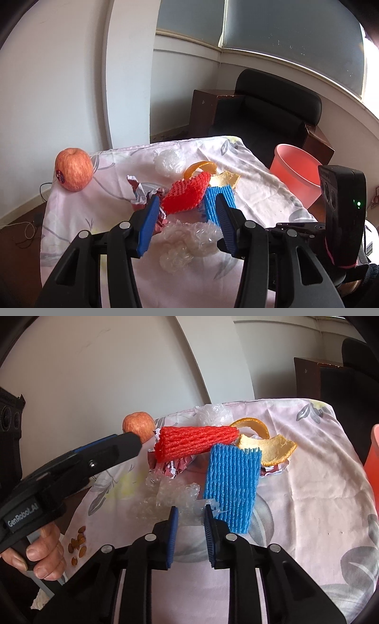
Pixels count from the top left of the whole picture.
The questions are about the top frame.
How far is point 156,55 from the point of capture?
33.81 inches

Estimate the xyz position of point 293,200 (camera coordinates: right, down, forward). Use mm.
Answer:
(235, 88, 255)

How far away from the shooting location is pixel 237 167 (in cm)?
34.2

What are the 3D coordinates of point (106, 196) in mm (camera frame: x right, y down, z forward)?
(-147, 64, 226)

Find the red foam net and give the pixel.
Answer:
(187, 194)

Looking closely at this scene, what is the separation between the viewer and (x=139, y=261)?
0.494 feet

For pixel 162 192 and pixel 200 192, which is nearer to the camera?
pixel 200 192

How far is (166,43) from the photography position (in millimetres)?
831

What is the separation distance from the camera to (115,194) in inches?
9.18

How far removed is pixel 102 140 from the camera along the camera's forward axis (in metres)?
0.811

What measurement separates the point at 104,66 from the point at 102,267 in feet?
2.547

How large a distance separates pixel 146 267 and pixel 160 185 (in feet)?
0.501

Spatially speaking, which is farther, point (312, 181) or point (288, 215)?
point (312, 181)

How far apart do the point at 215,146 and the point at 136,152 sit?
0.677ft

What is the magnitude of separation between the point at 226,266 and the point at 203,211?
9.6 cm

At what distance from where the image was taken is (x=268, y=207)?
0.253m

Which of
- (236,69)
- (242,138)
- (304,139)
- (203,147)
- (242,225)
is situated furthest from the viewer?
(236,69)

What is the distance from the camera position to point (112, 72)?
0.555 m

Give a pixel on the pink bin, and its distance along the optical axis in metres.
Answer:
[295, 173], 0.287 metres
